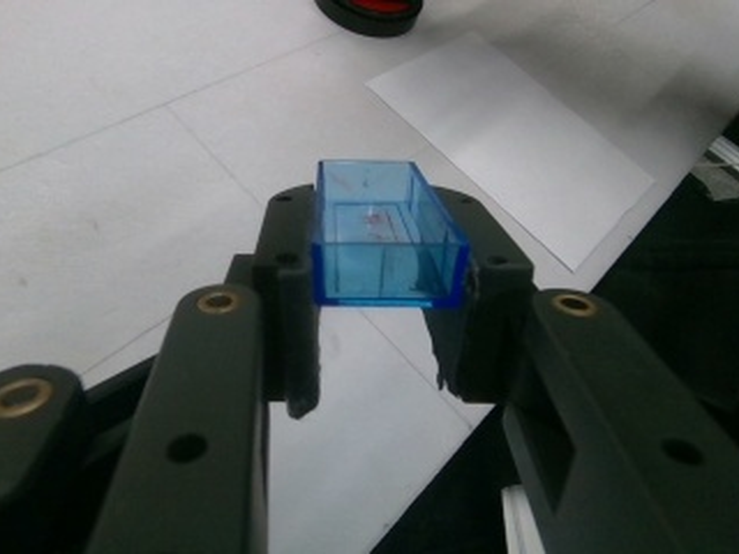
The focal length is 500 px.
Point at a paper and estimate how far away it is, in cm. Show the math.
Pixel: (557, 176)
Endpoints: (424, 56), (613, 226)
Size in pixels = √((613 - 424)² + (226 - 56)²) = 254 px
True size ≈ 14.7 cm
Distance = focal length · true size / size in pixels = 500 · 14.7 / 254 = 28.9 cm
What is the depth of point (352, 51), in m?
0.289
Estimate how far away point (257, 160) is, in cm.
23.3
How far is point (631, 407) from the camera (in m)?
0.059
